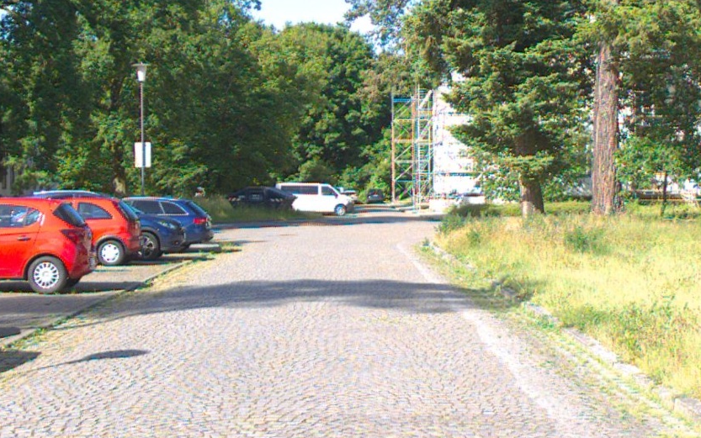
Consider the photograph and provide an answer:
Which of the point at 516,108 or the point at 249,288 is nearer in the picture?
the point at 249,288

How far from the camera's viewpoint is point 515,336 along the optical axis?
14.7 meters

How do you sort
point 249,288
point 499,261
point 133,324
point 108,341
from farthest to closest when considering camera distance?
point 499,261 → point 249,288 → point 133,324 → point 108,341

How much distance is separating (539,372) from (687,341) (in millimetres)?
1417

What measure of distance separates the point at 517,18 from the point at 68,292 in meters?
24.6

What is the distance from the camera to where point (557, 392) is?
10.8 metres

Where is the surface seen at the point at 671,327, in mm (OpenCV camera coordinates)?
(3057, 985, 12841)

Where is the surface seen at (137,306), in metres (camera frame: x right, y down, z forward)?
(-3.07, 1.20, 19.78)

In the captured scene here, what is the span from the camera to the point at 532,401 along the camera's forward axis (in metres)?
10.2

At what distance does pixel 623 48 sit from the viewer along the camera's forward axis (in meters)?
42.0

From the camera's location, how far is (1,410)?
405 inches

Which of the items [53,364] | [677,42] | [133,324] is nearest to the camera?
[53,364]

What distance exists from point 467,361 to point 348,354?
1176 millimetres

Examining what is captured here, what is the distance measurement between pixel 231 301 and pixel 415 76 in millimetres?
27518

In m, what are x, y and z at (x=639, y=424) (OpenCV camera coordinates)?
(2.00, 1.36, 9.40)

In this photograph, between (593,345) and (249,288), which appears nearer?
(593,345)

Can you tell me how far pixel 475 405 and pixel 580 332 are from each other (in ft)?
15.4

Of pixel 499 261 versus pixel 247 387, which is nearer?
pixel 247 387

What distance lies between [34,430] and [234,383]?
6.93ft

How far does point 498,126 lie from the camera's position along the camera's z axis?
4346 centimetres

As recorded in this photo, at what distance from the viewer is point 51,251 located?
2196 cm

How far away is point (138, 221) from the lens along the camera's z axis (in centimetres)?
3005

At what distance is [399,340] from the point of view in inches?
556
